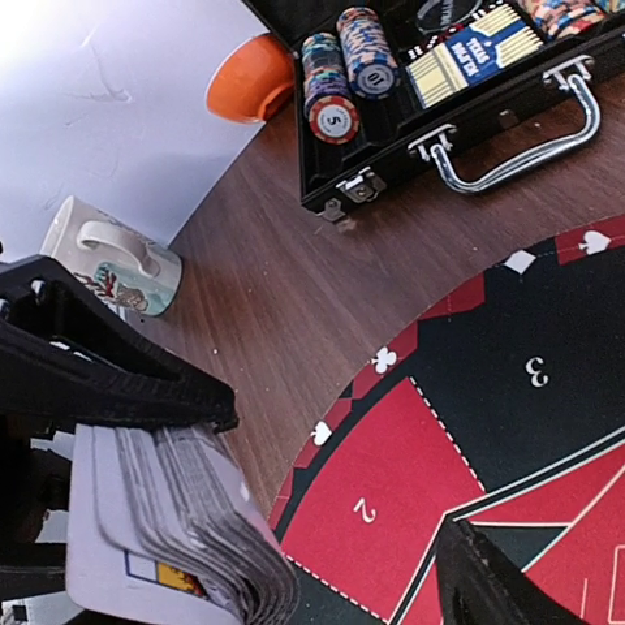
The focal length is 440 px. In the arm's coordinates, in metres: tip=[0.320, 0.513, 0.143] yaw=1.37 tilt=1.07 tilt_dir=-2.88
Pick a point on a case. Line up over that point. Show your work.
Case: pixel (404, 139)
Going straight down, the gripper lands at: (320, 546)
Offset right in the picture: about 0.001 m
Offset up in the picture: about 0.216 m
Picture right, in the arm's axes = (cos(yaw), sin(yaw)) = (cos(1.37), sin(1.37)) = (0.199, 0.980)
Picture up, in the arm's axes = (-sin(yaw), cos(yaw)) = (-0.980, 0.199)
Move = offset right * picture right + offset up * picture up = 0.001 * (0.199, 0.980) + 0.216 * (-0.980, 0.199) = (-0.211, 0.044) m
Target = tip + move = (0.320, 0.513) + (-0.211, 0.044) = (0.109, 0.557) m
Distance to move = sqrt((-0.211)^2 + 0.044^2) = 0.216 m
Lined up before the move (within 0.02 m)? 0.216 >= 0.02, so no
